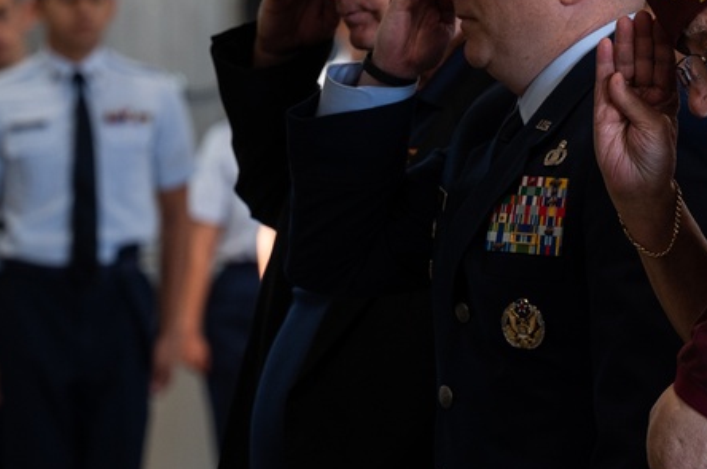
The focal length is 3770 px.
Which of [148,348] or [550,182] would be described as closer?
[550,182]

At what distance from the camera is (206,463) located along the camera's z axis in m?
15.5

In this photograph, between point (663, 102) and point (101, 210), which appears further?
point (101, 210)

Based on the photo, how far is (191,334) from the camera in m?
12.0

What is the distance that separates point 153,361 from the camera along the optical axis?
10.0 meters

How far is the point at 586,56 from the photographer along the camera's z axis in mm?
4032

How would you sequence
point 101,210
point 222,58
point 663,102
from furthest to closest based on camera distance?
1. point 101,210
2. point 222,58
3. point 663,102

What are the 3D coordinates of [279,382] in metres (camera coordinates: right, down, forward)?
(-0.10, 0.20, 5.12)

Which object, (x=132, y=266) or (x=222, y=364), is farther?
(x=222, y=364)

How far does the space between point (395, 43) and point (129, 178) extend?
561 cm

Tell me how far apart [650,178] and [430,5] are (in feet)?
3.34

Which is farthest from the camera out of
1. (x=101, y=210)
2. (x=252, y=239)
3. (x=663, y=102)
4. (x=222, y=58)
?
(x=252, y=239)

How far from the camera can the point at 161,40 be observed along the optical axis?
15.6 meters

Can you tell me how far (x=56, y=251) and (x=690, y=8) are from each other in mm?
6559

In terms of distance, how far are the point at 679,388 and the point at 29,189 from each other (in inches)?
270

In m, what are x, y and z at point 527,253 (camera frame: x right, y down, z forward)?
(0.18, 0.02, 3.91)

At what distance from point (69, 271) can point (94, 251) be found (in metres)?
0.08

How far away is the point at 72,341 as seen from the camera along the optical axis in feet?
31.8

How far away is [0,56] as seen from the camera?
36.3ft

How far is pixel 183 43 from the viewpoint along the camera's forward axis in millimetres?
15552

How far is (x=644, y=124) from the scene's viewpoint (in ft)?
11.5

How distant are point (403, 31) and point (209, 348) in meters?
8.90

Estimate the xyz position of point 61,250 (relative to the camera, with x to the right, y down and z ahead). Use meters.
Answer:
(-0.76, 0.04, 9.83)
